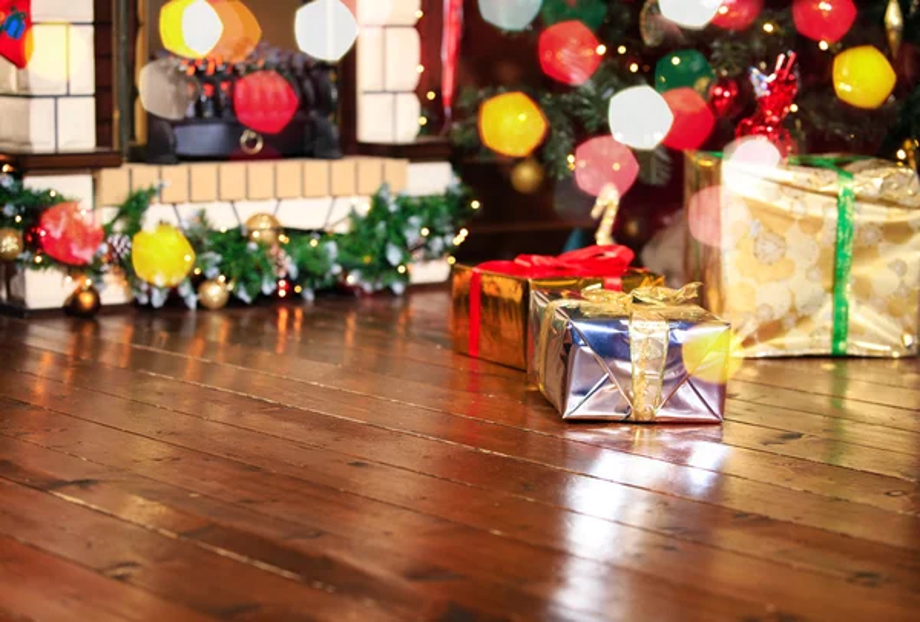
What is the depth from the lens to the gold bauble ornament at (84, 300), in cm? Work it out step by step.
Edges: (63, 305), (101, 305)
Physical size across the line of sight ≈ 10.8 cm
Size in pixels = 101 - 63 = 38 px
Focal length ≈ 1440 px
Distance from the camera = focal length * physical size / size in pixels = 1440 * 10.8 / 38 = 409.3 cm
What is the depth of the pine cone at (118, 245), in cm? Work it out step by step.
Edges: (118, 233), (118, 262)
Physical size across the line of sight ≈ 8.9 cm
Size in pixels = 262 - 233 = 29 px
Distance from the camera = focal length * physical size / size in pixels = 1440 * 8.9 / 29 = 441.9 cm
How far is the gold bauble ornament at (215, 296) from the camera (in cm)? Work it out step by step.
Edges: (197, 294), (229, 294)
Physical size across the line of sight ≈ 9.7 cm
Size in pixels = 229 - 197 = 32 px
Distance from the camera = focal length * physical size / size in pixels = 1440 * 9.7 / 32 = 436.5 cm
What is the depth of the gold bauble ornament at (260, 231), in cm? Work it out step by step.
Edges: (245, 227), (281, 227)
Physical size across the line of sight ≈ 11.4 cm
Size in pixels = 281 - 245 = 36 px
Distance from the camera = focal length * physical size / size in pixels = 1440 * 11.4 / 36 = 456.0 cm
